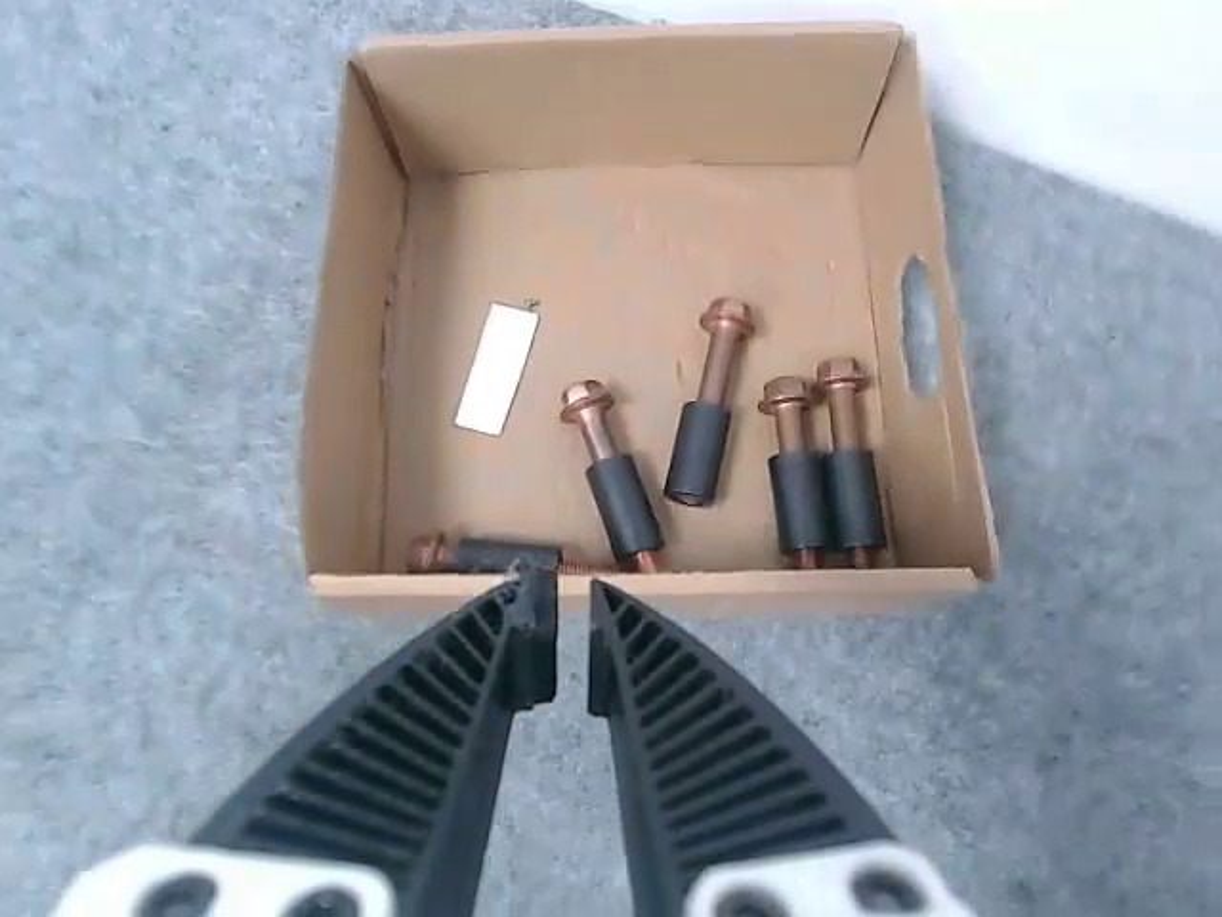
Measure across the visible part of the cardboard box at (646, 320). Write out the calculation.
Physical size ~ 19.7 cm
Edge pixels: (318, 326), (956, 315)
Apparent size = sqrt((956 - 318)**2 + (326 - 315)**2) = 638 px
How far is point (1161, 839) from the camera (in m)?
0.277
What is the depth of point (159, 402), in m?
0.323
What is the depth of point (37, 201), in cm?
34.9
